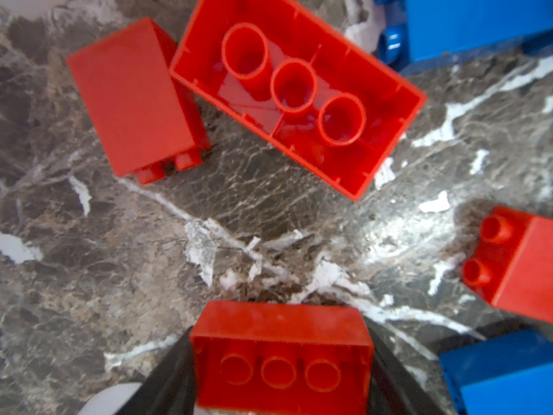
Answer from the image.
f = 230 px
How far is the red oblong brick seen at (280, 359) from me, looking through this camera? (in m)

0.088 m

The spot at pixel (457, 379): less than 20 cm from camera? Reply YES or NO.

YES

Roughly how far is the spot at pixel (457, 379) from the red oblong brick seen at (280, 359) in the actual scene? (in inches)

2.8 in

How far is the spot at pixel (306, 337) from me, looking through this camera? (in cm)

8.3 cm

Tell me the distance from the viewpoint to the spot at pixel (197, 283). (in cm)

10.6 cm

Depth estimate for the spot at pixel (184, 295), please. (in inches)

4.2 in

